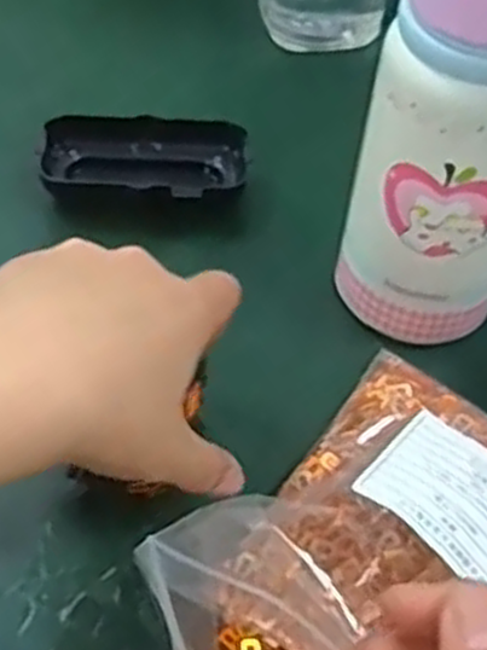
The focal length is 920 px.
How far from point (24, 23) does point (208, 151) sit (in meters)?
0.236

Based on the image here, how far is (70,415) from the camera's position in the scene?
24.9cm

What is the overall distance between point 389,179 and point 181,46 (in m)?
0.324

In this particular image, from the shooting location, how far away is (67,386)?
0.818 feet

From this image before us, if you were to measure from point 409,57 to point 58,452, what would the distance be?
19.6 centimetres

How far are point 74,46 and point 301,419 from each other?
0.362m

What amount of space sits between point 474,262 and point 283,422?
4.30 inches

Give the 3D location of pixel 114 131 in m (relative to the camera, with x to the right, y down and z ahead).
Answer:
(-0.071, -0.106, 0.491)

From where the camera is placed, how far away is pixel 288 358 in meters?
0.442

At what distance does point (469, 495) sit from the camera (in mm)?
350

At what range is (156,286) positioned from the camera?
11.93 inches

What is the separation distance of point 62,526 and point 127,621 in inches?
1.79

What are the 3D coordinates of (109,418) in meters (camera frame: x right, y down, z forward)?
(-0.038, 0.026, 0.263)

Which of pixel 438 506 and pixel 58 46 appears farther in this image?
pixel 58 46

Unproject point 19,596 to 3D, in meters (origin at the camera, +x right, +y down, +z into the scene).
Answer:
(-0.086, 0.103, 0.357)

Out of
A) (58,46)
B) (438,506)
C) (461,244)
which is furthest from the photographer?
(58,46)

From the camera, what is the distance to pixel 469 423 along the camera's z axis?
0.386 meters

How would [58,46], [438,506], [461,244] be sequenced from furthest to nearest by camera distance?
1. [58,46]
2. [461,244]
3. [438,506]

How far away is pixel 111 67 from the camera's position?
649mm

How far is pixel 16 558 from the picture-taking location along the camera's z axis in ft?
1.197

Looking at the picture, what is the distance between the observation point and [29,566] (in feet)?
1.195

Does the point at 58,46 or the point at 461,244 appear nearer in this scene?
the point at 461,244
